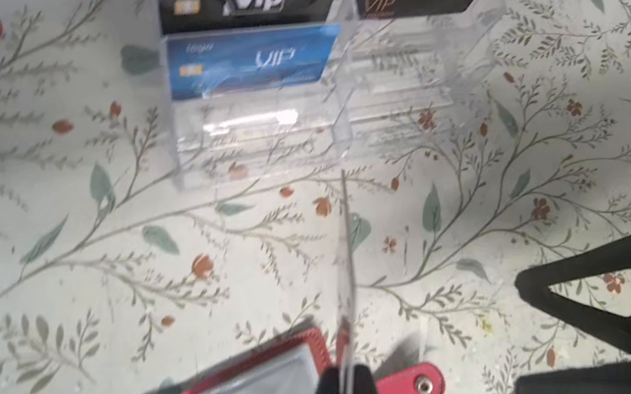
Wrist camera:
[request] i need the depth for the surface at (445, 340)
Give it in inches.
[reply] Somewhere near 12 in.
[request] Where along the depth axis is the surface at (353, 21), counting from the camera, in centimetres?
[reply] Maybe 24 cm.
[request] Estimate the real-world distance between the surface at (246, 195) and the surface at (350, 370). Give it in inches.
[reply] Estimated: 8 in.
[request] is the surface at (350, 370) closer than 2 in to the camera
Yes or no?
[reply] no
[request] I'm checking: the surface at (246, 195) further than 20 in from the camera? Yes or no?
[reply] no
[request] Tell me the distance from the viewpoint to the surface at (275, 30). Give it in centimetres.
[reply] I'd estimate 22 cm.
